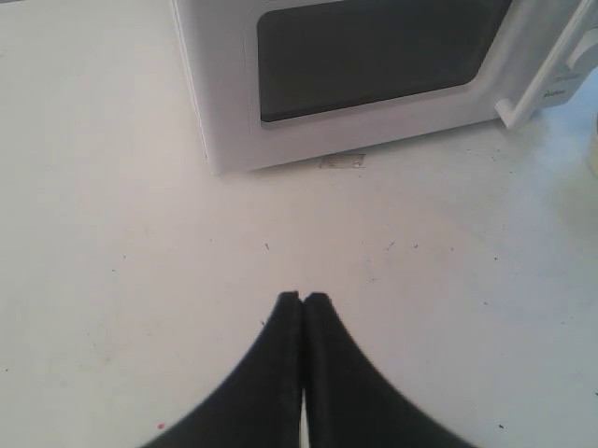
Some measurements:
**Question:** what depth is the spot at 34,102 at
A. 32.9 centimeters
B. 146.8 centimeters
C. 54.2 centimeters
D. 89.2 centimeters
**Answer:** C.

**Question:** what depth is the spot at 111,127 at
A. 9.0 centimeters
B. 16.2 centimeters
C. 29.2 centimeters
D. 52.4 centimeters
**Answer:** D.

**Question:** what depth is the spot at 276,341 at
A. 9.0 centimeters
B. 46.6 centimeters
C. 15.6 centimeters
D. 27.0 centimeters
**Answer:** A.

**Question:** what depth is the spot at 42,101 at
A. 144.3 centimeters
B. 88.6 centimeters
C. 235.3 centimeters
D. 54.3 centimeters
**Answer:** D.

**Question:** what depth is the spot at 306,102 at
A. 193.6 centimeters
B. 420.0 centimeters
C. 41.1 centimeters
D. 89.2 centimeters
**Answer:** C.

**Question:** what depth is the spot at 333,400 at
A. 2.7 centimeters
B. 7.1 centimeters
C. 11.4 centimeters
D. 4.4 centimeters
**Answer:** B.

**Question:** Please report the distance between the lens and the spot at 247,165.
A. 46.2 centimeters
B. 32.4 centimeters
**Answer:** A.

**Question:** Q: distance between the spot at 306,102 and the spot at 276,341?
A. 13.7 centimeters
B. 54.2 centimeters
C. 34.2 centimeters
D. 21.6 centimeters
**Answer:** C.

